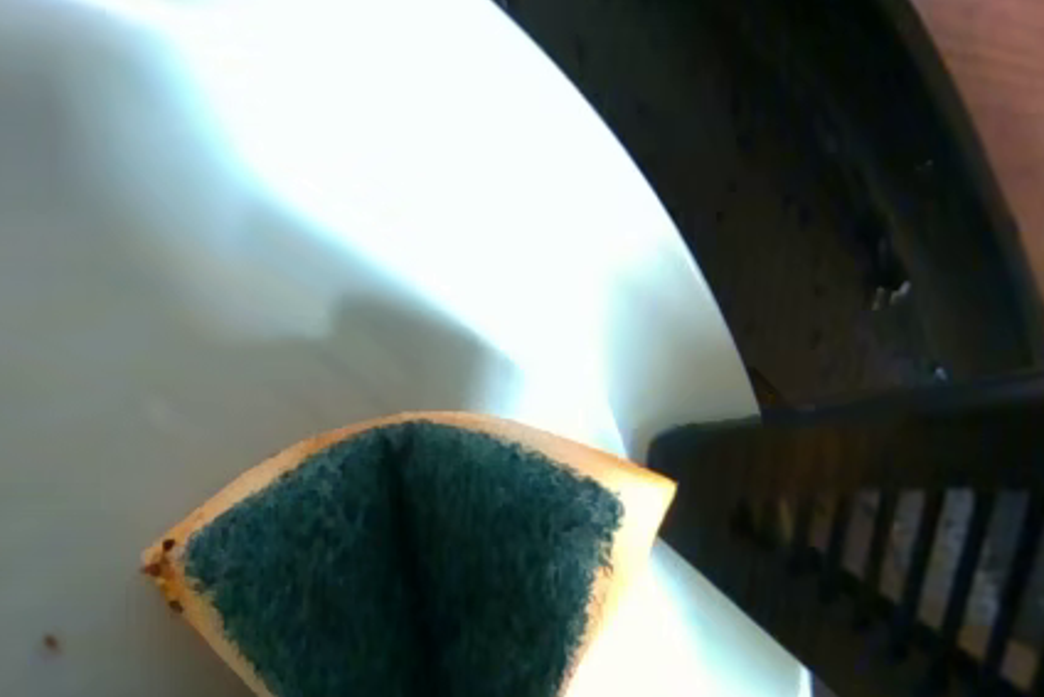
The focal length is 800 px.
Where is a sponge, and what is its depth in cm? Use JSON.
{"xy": [390, 575], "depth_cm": 7.6}
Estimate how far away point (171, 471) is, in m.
0.09
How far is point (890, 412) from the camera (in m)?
0.09
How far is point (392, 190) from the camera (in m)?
0.10
